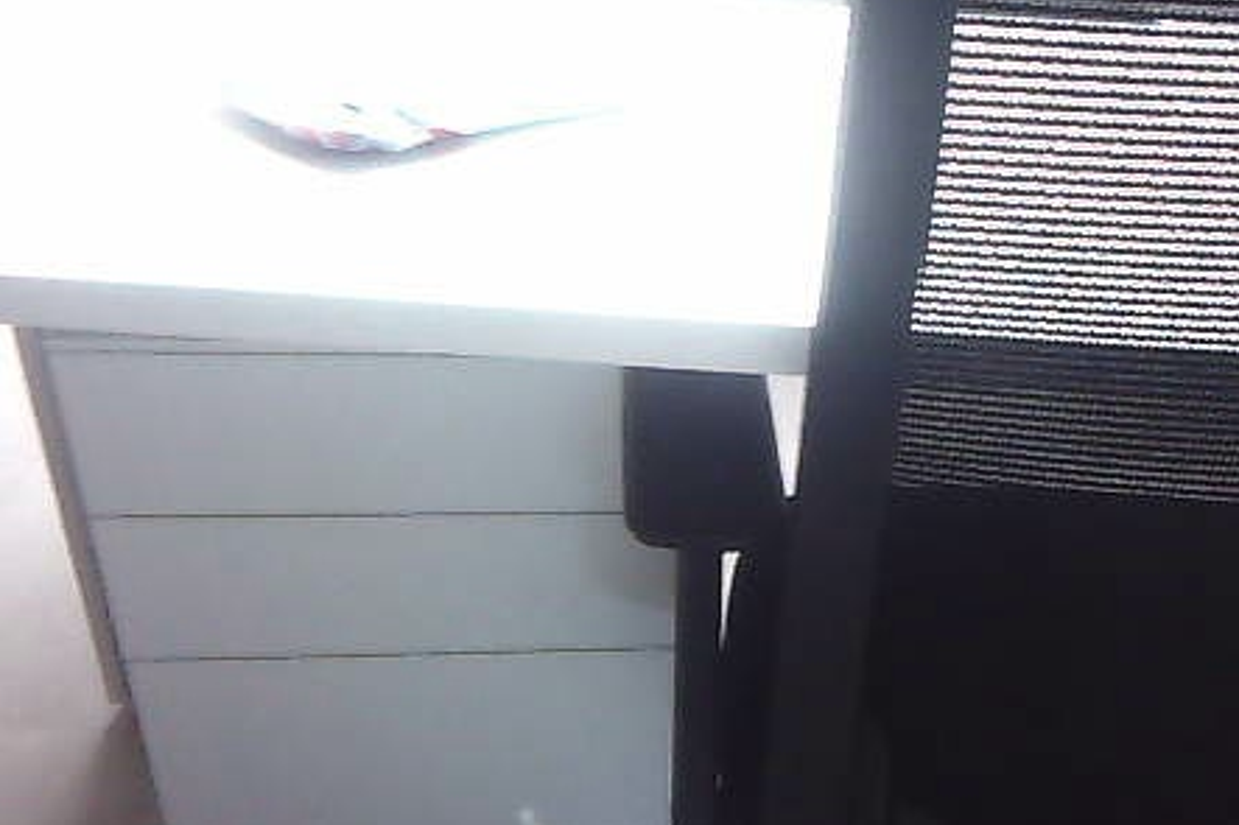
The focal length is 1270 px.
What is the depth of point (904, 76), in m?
0.39
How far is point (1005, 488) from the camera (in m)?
0.48
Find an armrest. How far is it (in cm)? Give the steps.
Position in the image: (697, 443)
Edge pixels: (625, 460), (776, 460)
Span in the image = 776 - 625 = 151 px
True span ≈ 7.6 cm
Depth = focal length * true span / span in the image = 1270 * 7.6 / 151 = 63.9 cm
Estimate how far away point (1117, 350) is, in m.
0.44
